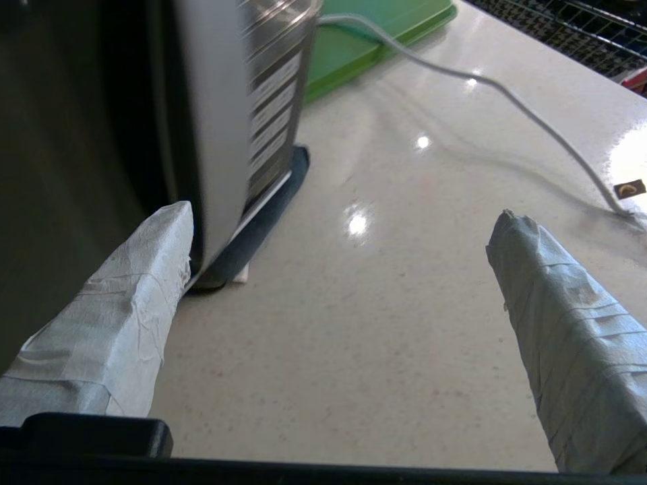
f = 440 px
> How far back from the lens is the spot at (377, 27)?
Roughly 0.529m
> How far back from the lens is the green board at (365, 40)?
Roughly 0.525m
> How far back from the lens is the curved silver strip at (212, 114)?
Roughly 0.165m
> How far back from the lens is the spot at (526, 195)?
Roughly 0.466m
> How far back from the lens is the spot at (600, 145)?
Roughly 0.533m
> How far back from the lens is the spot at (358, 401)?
Roughly 0.314m
